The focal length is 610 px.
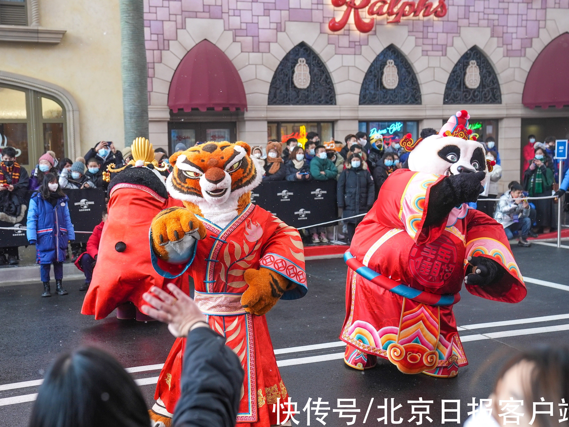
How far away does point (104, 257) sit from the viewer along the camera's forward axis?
5.70 meters

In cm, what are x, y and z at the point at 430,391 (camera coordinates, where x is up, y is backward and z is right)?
(-133, -450, 109)

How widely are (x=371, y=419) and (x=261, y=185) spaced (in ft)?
21.2

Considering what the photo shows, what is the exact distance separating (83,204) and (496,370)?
648 cm

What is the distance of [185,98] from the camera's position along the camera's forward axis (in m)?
14.1

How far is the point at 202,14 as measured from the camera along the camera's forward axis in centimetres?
1453

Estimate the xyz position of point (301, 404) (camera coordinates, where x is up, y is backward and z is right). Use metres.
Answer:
(-1.38, -4.37, 0.12)

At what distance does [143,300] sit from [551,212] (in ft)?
30.0

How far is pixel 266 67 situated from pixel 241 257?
12428 mm

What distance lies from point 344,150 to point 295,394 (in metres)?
7.61

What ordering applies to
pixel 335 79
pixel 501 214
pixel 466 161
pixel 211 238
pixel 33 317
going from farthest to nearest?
1. pixel 335 79
2. pixel 501 214
3. pixel 33 317
4. pixel 466 161
5. pixel 211 238

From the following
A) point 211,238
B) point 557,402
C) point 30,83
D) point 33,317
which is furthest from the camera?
point 30,83

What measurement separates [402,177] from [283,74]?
11.7m

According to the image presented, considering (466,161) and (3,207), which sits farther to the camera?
(3,207)

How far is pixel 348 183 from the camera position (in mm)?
10359

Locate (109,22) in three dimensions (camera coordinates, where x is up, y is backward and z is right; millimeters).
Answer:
(4360, -13837, -4002)

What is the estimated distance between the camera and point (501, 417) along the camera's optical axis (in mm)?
1397

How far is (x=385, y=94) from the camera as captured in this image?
16.5 metres

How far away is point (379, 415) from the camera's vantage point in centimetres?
421

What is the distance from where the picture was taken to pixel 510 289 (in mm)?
4347

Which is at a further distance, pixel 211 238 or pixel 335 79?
pixel 335 79

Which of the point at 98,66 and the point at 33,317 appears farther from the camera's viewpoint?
the point at 98,66

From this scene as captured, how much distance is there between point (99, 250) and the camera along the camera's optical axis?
5.82 m
